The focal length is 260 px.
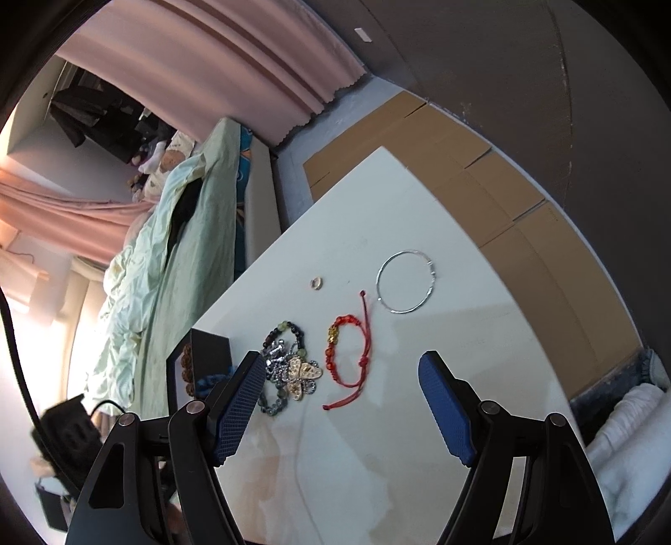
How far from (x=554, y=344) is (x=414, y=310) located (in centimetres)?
48.2

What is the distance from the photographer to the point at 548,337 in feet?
1.39

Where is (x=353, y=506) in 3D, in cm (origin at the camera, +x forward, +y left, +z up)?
(15.5, -1.2, -17.7)

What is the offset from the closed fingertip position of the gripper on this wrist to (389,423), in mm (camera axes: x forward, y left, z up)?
(37, -35, -60)

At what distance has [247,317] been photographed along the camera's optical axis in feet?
1.03

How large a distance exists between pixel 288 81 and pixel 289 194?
688mm

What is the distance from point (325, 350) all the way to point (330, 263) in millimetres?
86

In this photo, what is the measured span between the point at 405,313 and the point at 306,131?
1.60 meters

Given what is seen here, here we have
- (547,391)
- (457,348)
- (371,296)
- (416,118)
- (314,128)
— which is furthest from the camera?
(314,128)

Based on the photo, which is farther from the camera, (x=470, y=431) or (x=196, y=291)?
(x=196, y=291)

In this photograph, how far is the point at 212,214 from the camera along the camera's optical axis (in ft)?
2.20

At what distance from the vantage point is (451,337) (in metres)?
0.16

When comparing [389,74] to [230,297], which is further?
[389,74]

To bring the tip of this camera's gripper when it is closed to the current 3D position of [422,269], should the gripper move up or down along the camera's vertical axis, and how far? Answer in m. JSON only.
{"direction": "up", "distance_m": 0.051}

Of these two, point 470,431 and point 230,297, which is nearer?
point 470,431

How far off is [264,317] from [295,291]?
0.05m

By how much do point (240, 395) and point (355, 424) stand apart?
0.13 m

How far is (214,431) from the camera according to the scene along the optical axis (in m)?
0.07

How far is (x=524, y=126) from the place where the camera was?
0.40 m

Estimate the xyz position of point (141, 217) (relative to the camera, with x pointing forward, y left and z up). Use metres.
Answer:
(1.359, 1.370, 0.491)

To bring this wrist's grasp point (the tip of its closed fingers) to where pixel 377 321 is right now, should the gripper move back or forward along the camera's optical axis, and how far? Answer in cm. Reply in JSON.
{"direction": "forward", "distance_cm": 7.1}

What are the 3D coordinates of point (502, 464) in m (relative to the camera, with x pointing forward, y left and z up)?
(0.046, -0.043, -0.047)

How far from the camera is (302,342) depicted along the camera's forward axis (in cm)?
24.4

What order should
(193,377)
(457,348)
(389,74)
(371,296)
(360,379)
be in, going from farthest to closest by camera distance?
1. (389,74)
2. (193,377)
3. (371,296)
4. (360,379)
5. (457,348)

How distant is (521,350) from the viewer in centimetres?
12.5

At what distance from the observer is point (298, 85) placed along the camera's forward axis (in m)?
1.11

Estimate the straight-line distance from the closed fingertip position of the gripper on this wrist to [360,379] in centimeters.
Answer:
7.3
